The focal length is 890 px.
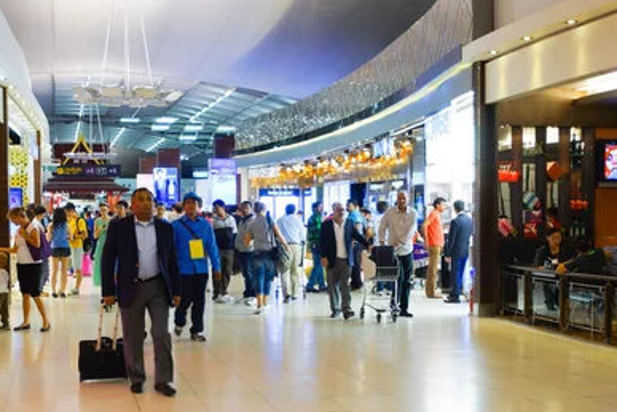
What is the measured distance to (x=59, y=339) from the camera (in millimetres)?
9484

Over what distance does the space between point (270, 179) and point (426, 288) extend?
56.1 feet

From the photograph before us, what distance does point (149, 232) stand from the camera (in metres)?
6.62

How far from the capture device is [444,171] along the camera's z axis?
49.5 ft

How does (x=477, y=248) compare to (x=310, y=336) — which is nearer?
(x=310, y=336)

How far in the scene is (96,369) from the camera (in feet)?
22.6

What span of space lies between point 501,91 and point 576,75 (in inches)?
66.5

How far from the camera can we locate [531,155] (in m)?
11.9

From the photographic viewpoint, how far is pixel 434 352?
27.8ft

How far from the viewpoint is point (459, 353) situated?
8380 mm

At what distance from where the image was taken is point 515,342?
9.14 meters

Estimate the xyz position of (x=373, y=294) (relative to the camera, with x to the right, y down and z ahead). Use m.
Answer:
(1.02, 1.38, 13.84)

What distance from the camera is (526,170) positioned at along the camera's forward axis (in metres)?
11.9

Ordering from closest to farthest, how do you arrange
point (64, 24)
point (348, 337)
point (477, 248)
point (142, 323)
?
point (142, 323) < point (348, 337) < point (477, 248) < point (64, 24)

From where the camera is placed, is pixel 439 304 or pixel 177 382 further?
pixel 439 304

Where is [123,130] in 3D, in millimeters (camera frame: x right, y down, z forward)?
(-11353, -4642, 54444)

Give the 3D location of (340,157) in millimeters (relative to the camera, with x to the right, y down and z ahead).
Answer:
(810, -1237, 22788)

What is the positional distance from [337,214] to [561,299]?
287 cm

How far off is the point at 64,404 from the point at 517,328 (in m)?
5.87

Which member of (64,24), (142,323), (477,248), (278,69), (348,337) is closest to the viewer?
(142,323)

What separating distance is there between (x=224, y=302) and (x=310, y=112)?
12.8 m

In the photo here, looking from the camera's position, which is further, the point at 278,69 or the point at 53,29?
the point at 278,69

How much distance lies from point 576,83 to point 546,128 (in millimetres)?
1398
